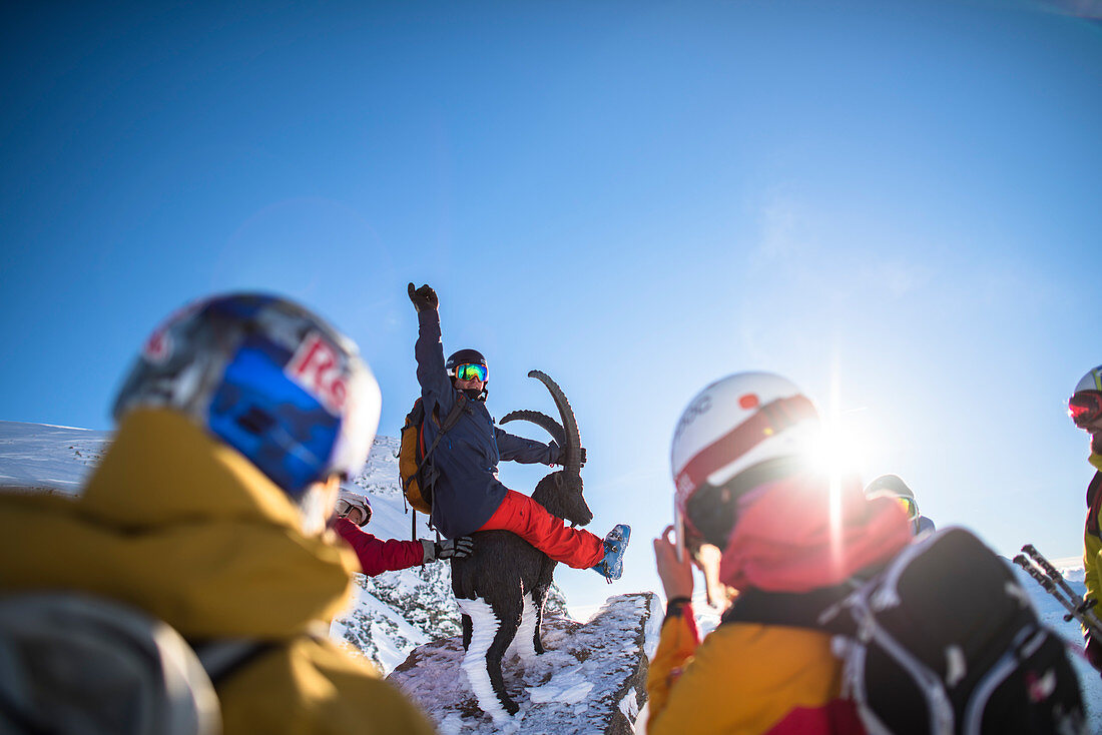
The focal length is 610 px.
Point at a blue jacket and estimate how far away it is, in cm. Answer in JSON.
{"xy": [464, 443], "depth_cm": 322.0}
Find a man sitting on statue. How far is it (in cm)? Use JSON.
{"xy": [482, 456], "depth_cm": 325.9}
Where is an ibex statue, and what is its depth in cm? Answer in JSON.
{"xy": [515, 569], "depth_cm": 318.1}
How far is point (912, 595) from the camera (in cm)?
120.2
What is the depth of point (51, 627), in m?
0.87
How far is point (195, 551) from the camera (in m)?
0.95
